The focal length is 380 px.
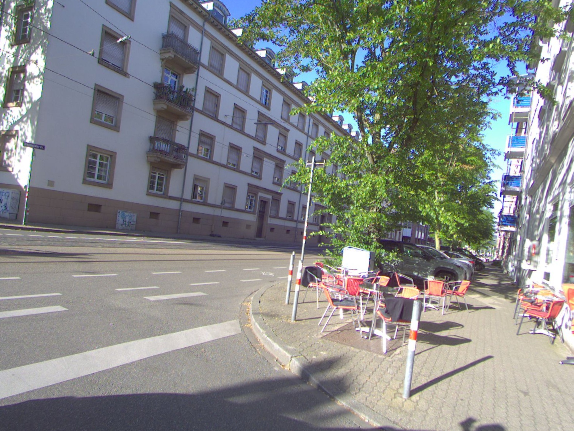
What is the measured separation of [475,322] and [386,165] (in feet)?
12.9

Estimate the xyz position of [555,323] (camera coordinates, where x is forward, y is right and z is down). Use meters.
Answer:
(7.85, 5.71, 2.22)

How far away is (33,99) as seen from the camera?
18713mm

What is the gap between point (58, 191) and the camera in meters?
19.5

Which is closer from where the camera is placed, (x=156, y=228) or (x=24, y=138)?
(x=24, y=138)

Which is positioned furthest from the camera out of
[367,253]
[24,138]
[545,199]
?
[24,138]

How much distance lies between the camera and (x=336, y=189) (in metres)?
10.9

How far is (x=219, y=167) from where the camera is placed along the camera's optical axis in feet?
98.8

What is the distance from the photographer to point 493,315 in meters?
8.80

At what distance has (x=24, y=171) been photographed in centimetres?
1859

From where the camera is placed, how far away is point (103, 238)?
17.9 metres

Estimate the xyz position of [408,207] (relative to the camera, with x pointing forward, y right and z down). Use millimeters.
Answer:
(9405, 3053, -186)

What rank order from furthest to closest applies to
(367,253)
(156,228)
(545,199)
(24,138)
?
(156,228)
(24,138)
(545,199)
(367,253)

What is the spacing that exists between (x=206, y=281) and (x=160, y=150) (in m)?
16.5

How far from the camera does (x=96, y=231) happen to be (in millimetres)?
19943

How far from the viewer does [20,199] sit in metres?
18.5

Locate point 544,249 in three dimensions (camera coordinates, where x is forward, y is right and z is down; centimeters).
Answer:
(1159, 803, 102)

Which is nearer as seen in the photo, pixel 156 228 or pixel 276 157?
pixel 156 228

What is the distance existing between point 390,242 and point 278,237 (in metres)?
26.5

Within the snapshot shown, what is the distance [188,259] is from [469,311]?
910cm

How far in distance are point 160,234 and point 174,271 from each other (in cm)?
1448

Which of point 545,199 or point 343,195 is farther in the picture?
point 545,199

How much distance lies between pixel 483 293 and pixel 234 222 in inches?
869
